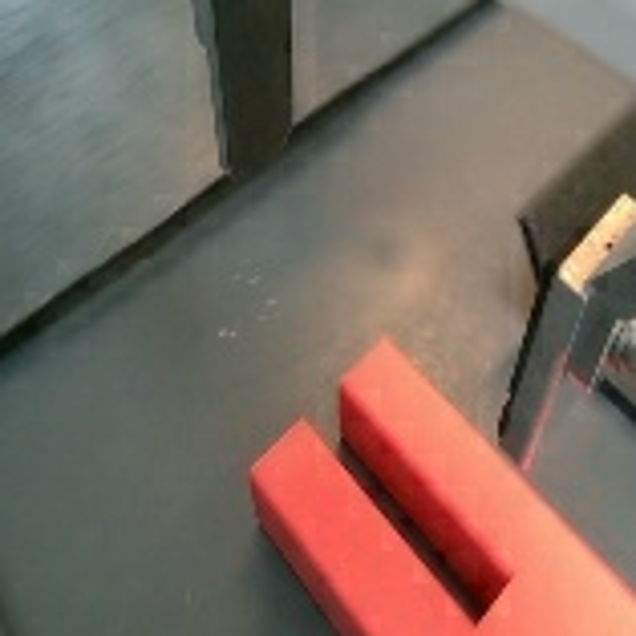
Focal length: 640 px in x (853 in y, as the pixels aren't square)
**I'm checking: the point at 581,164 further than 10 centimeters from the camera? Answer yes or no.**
Yes

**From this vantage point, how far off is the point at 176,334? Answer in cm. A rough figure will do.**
About 27 centimeters

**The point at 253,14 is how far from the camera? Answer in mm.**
About 146 millimeters

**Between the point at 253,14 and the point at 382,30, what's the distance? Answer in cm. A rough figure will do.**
About 21 centimeters

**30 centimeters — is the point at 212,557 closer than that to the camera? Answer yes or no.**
Yes

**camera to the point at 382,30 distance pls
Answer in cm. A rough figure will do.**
About 34 centimeters

